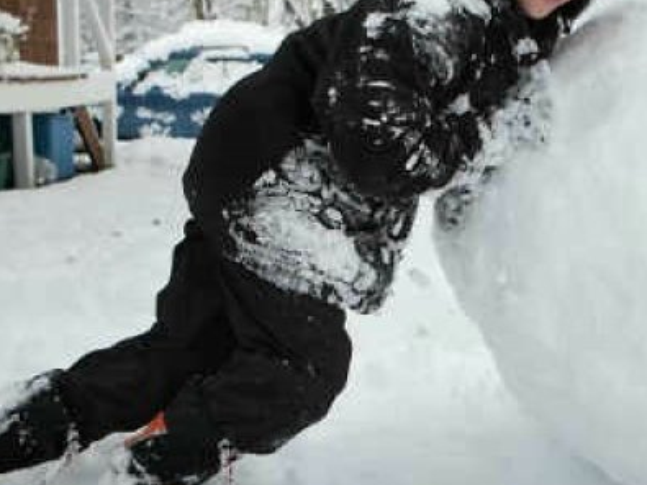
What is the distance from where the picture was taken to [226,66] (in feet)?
36.5

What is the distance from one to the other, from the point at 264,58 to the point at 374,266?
9.18 metres

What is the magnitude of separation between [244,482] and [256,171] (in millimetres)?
771

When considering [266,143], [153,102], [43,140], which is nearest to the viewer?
[266,143]

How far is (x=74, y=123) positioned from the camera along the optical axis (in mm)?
9181

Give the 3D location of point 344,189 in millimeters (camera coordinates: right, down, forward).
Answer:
(42, -103, 2070)

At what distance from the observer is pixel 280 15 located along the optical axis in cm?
2055

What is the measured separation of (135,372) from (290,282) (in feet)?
1.54

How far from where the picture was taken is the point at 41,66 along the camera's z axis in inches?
347

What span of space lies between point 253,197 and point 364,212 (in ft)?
0.72

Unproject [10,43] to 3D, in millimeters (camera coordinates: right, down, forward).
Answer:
(-2272, -1459, 8002)

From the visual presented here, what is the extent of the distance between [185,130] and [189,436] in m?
9.40

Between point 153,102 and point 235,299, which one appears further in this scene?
point 153,102

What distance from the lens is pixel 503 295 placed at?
2069mm

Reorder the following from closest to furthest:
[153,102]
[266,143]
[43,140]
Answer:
[266,143], [43,140], [153,102]

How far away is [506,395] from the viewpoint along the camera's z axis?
9.78 feet

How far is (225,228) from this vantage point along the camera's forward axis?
2140 mm

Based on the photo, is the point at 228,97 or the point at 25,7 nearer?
the point at 228,97

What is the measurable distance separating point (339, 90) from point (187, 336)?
73 cm

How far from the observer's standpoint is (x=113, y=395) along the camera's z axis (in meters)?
2.35

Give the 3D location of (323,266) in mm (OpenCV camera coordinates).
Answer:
(1, 46, 2069)

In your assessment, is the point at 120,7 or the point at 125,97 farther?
the point at 120,7

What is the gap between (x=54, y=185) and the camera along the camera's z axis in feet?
24.3
